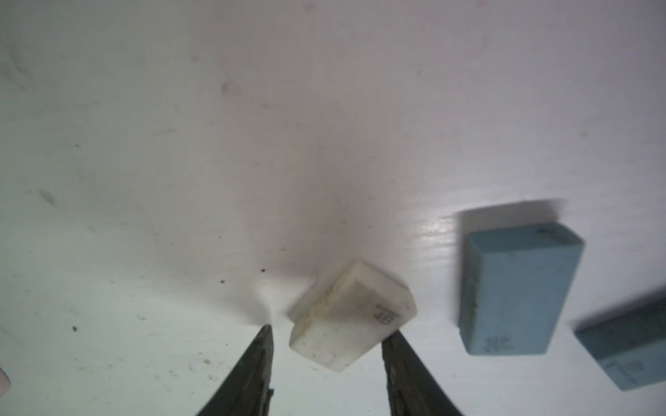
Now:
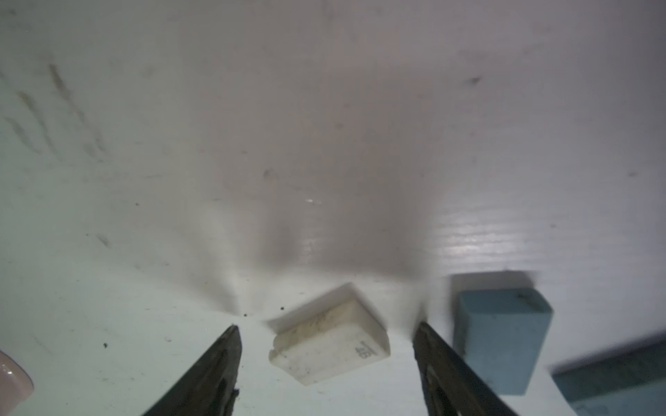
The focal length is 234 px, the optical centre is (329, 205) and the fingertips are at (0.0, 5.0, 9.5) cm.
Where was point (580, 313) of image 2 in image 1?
[612, 250]
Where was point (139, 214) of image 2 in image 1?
[82, 161]
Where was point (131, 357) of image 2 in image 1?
[106, 342]
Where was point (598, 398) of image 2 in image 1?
[632, 352]
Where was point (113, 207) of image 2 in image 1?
[51, 152]
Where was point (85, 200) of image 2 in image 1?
[18, 146]
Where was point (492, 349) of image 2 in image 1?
[509, 298]
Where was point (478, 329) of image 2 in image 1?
[492, 274]
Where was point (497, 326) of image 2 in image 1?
[516, 266]
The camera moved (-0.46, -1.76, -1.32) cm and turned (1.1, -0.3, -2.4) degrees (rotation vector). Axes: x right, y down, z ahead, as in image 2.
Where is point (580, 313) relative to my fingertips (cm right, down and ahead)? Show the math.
In image 1: (612, 250)
Lens distortion: small, but non-square pixels can throw off triangulation
Depth by eye ~ 8.1 cm
Right of the camera ~ 8.8 cm
Down from the camera ~ 3.5 cm
From the fingertips = (right, down, depth) - fingertips = (8.8, 3.5, 8.1) - (0.0, 5.0, 9.5) = (8.8, -1.5, -1.4) cm
Between the fingers? no
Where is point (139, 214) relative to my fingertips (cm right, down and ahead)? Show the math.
In image 1: (82, 161)
Lens distortion: small
Corrected for the turn = (82, 161) rotated by (-1.1, 0.3, 2.4) degrees = (87, 156)
Parallax in y = 156 - 214 = -58 px
Pixels from centre = 156 - 205 = -49 px
Depth = (focal length * move down - pixels from centre * move ahead) / parallax = (234 * (-1.76) - (-49) * (-1.32)) / (-58) = (-411.84 - 64.68) / (-58) = -476.52 / (-58) = 8.2 cm
Right of the camera = (x - centre x) * depth / focal length = (139 - 329) * 8.2 / 234 = -6.7 cm
Down from the camera = (y - centre y) * depth / focal length = (214 - 205) * 8.2 / 234 = 0.3 cm
From the fingertips = (right, down, depth) - fingertips = (-6.7, 0.3, 8.2) - (0.0, 5.0, 9.5) = (-6.7, -4.7, -1.3) cm
Between the fingers? no
